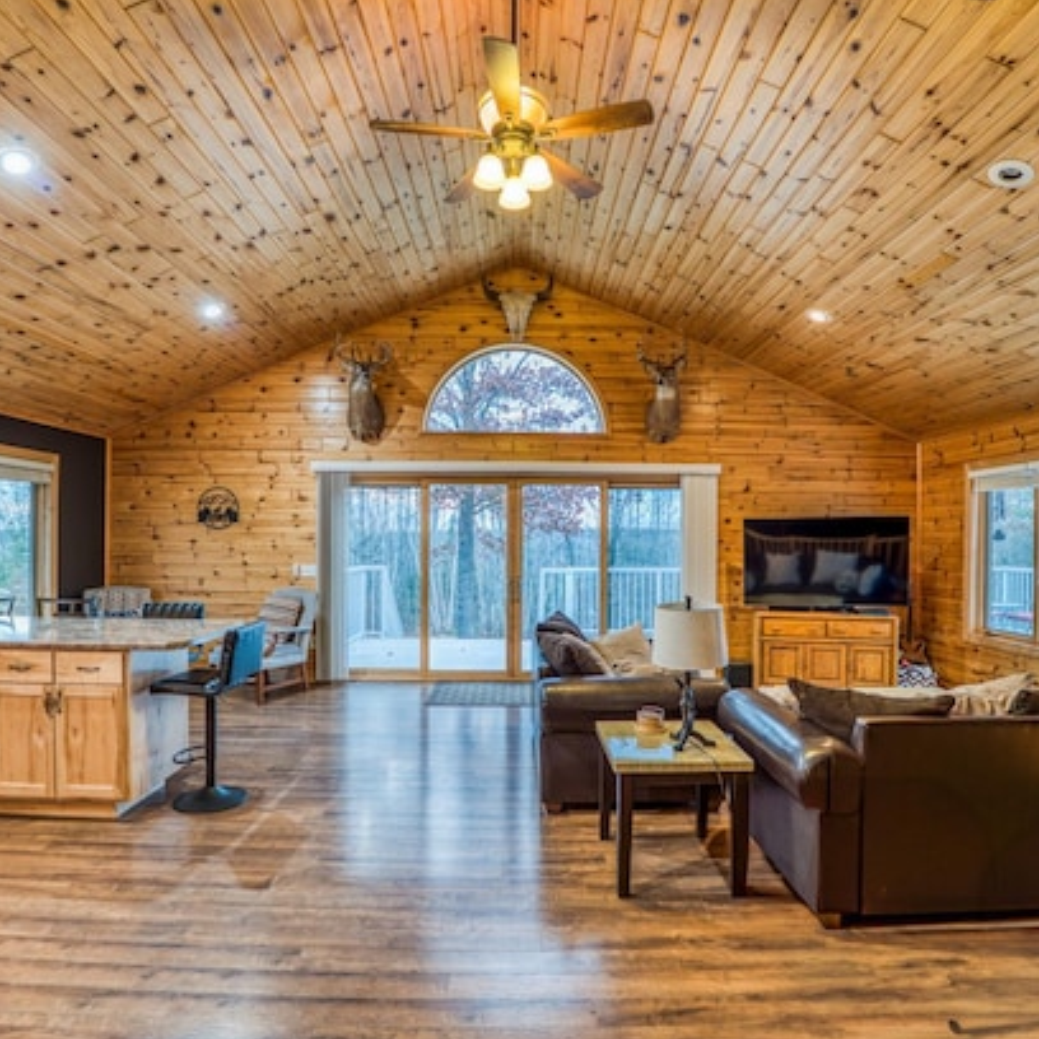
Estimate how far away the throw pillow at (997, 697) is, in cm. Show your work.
Edge pixels: (953, 696), (1034, 679)
Real size ≈ 36.4 cm
Size in pixels = √((1034 − 953)² + (696 − 679)²) = 83 px
Focal length ≈ 730 px
Distance from the camera = focal length × real size ÷ size in pixels = 730 × 36.4 ÷ 83 = 320.1 cm
